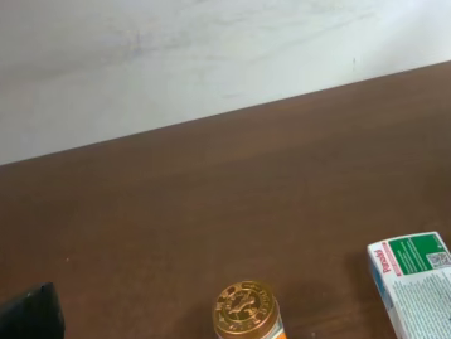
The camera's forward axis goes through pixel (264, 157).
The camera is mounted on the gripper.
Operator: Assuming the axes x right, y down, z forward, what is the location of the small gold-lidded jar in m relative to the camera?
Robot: [-0.008, 0.097, 0.233]
